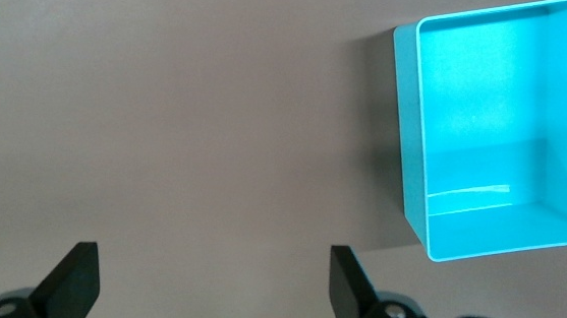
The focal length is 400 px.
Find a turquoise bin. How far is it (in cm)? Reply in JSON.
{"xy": [482, 74], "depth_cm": 57.0}
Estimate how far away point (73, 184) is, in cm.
60.1
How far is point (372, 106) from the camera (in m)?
0.578
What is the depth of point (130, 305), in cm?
64.4
